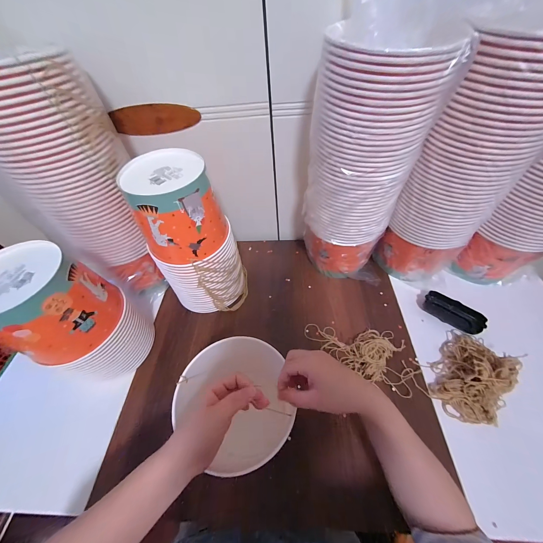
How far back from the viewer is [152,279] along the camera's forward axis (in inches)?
21.65

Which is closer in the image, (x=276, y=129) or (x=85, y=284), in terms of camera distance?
(x=85, y=284)

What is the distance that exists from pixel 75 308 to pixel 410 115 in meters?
0.516

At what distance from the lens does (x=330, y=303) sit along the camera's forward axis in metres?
0.555

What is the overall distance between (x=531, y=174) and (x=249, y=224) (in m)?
0.562

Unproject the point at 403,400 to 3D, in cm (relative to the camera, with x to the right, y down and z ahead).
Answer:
(23.3, 22.8, 41.6)

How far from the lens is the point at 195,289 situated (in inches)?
18.44

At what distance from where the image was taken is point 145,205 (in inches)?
13.25

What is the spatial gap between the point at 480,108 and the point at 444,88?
0.058 metres

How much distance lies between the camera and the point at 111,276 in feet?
1.602

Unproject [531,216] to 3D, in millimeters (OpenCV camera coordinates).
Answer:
(451, -95, 408)

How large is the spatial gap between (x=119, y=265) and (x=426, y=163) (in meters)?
0.591

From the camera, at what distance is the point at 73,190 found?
371 mm

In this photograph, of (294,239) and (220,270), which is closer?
(220,270)

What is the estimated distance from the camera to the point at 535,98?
0.263m

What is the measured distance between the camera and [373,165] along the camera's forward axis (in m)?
0.335

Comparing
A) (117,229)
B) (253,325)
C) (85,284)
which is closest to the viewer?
(85,284)

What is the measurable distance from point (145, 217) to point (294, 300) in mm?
357

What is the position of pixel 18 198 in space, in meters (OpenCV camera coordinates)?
(-0.410, -0.117, 0.380)

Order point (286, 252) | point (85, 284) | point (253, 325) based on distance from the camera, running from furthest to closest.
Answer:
point (286, 252) > point (253, 325) > point (85, 284)

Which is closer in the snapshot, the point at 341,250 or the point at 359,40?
the point at 359,40

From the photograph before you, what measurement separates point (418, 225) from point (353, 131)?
0.779 feet

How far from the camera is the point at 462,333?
0.485 metres
